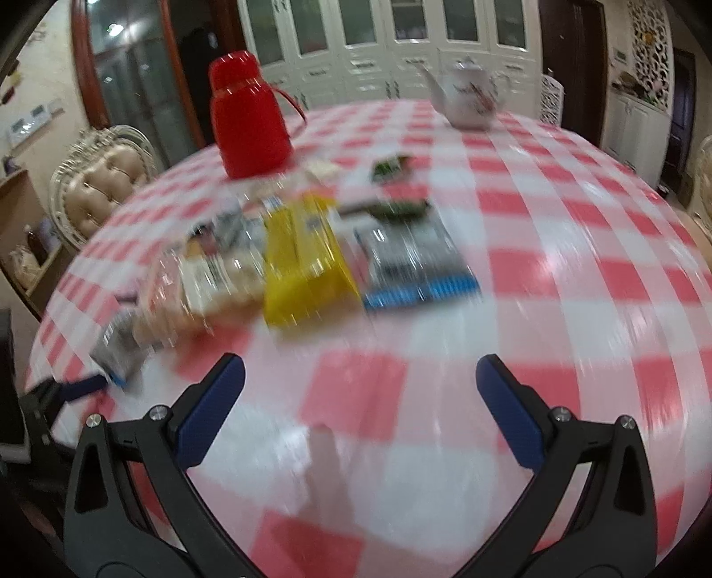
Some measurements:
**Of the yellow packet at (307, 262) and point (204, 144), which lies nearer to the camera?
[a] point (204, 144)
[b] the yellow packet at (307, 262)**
b

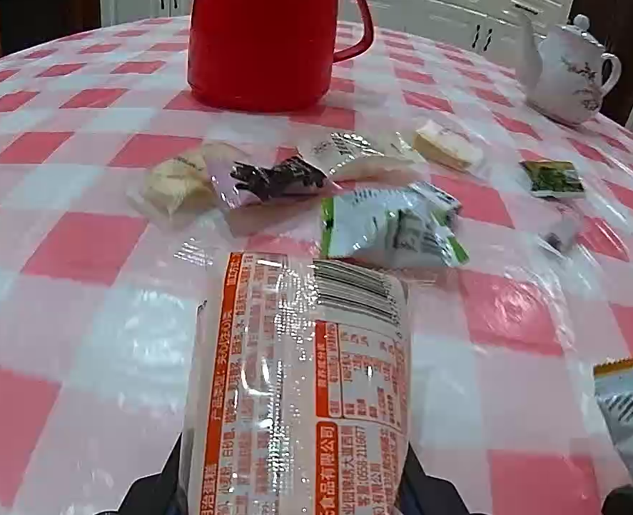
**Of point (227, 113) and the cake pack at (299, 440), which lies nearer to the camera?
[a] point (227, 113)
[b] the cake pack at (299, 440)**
b

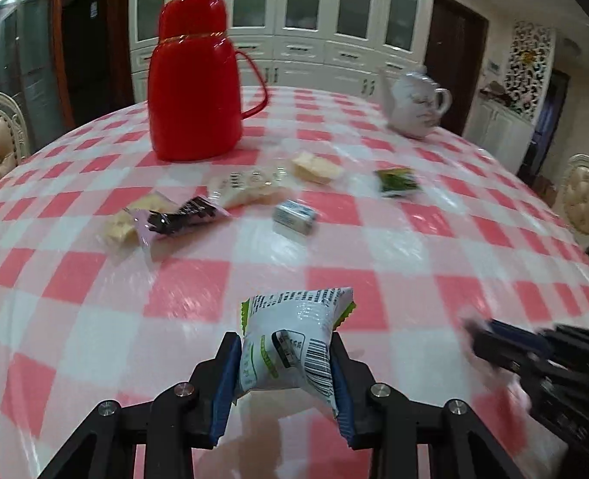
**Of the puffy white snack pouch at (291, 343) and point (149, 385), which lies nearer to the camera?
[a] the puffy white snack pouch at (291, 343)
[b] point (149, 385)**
a

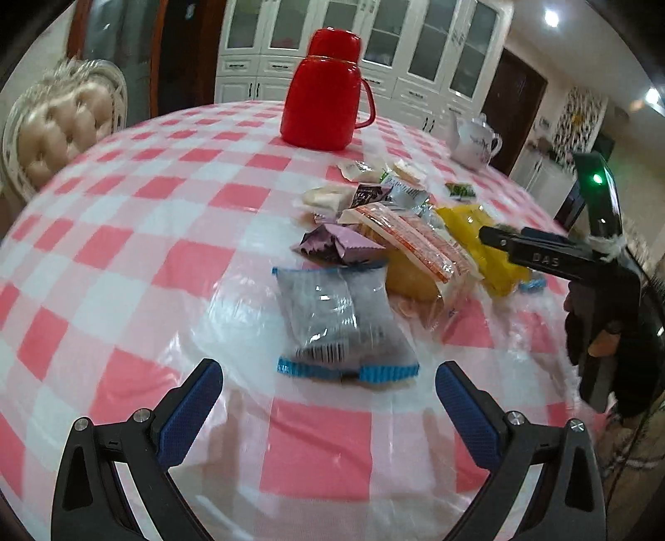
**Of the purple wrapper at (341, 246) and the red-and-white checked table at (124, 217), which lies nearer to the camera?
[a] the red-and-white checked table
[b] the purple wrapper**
b

